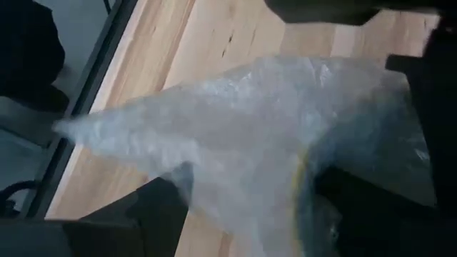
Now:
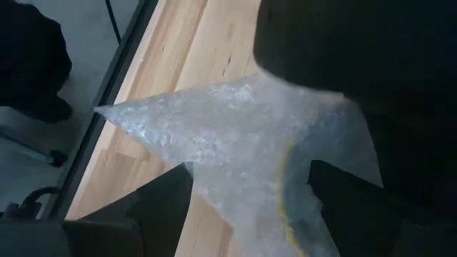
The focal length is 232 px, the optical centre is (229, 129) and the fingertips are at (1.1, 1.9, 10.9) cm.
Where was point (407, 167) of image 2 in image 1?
out of view
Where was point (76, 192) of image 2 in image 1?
[57, 189]
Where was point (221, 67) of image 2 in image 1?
[220, 47]
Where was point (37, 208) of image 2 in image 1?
[10, 206]
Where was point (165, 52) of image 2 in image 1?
[157, 32]
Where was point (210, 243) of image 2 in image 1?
[208, 244]
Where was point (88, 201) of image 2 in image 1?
[69, 199]
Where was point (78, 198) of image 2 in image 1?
[58, 196]
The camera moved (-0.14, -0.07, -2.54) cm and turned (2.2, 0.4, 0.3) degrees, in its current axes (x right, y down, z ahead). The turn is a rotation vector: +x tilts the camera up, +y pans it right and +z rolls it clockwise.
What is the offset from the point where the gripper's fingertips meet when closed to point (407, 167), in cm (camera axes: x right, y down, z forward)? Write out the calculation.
In image 1: out of view, so can't triangulate
Depth ≈ 9.0 cm
Right of the camera = (x − centre x) × depth / focal length = (407 − 229) × 9.0 / 232 = 6.9 cm
Down from the camera = (y − centre y) × depth / focal length = (167 − 129) × 9.0 / 232 = 1.5 cm
From the fingertips = (right, down, depth) − fingertips = (6.9, 1.5, 9.0) − (1.1, 1.9, 10.9) = (5.8, -0.4, -1.9) cm
Between the fingers? no
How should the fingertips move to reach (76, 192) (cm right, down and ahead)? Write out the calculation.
In image 1: (57, 189)
Lens distortion: small
With the camera's turn undone = (57, 189) rotated by (-2.2, -0.4, -0.3) degrees = (53, 200)
Shift in x = 53 − 76 = -23 px
Pixels from centre = 53 − 229 = -176 px
Depth = (focal length × move right − pixels from centre × move ahead) / shift = (232 × (-0.14) − (-176) × (-2.54)) / (-23) = (-32.48 − 447.04) / (-23) = -479.52 / (-23) = 20.8 cm
Right of the camera = (x − centre x) × depth / focal length = (76 − 229) × 20.8 / 232 = -13.7 cm
Down from the camera = (y − centre y) × depth / focal length = (192 − 129) × 20.8 / 232 = 5.6 cm
From the fingertips = (right, down, depth) − fingertips = (-13.7, 5.6, 20.8) − (1.1, 1.9, 10.9) = (-14.8, 3.7, 9.9) cm
Between the fingers? no
